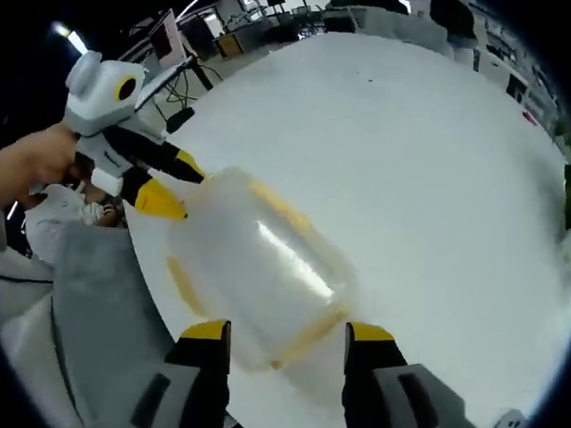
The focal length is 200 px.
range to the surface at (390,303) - 16cm.
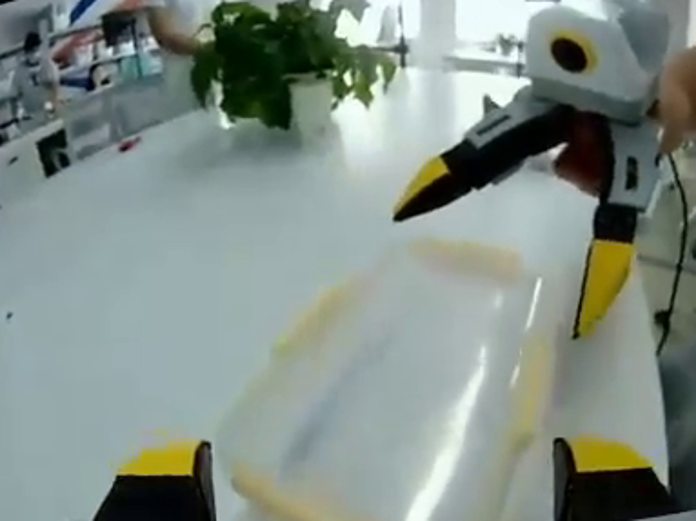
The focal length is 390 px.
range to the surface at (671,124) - 18cm.
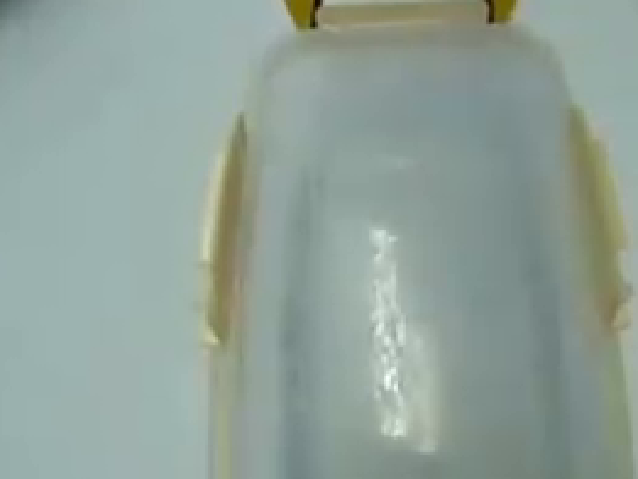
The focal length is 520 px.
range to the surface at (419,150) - 23cm.
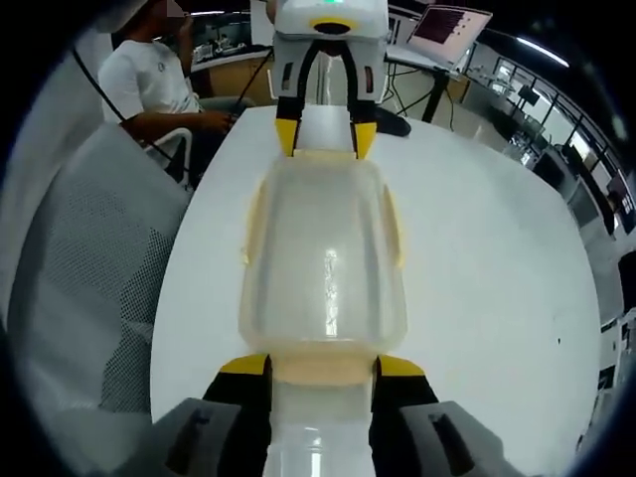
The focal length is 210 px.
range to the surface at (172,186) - 21cm.
